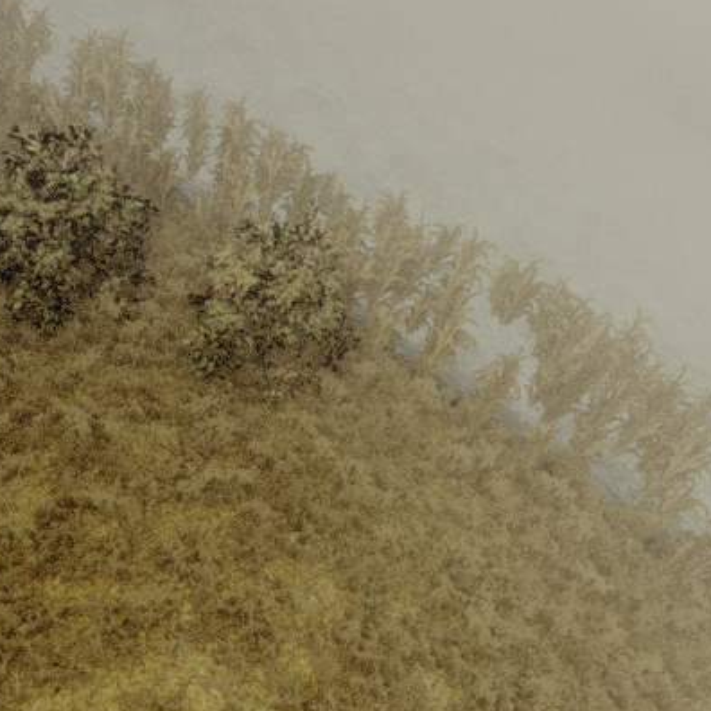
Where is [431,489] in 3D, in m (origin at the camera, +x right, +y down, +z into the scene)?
(1.20, 2.21, 9.52)

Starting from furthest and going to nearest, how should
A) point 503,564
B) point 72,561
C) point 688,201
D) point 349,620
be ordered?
1. point 688,201
2. point 503,564
3. point 349,620
4. point 72,561

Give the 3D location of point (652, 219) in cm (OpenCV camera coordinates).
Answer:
(1136, -519, 2423)

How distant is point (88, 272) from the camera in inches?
413

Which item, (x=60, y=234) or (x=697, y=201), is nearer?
(x=60, y=234)

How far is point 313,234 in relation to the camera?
881 cm

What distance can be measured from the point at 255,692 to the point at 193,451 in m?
3.34

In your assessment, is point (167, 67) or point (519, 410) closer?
point (519, 410)

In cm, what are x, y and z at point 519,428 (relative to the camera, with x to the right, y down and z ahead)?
(319, 148, 1184)

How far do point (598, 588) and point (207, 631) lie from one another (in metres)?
5.83

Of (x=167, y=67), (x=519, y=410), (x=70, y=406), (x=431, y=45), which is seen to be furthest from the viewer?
(x=431, y=45)

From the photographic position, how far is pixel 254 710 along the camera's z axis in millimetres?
6374

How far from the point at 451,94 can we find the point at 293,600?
2647 cm

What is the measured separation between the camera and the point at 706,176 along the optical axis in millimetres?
31171

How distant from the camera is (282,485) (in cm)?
843

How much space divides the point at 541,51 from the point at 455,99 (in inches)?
725

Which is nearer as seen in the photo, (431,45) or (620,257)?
(620,257)

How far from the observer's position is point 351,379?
33.9 ft

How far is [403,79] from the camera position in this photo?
2761 centimetres

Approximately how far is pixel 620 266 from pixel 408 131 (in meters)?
9.12

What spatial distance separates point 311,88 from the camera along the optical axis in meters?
22.9

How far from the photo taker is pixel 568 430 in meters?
12.4

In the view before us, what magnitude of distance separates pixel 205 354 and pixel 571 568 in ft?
21.8
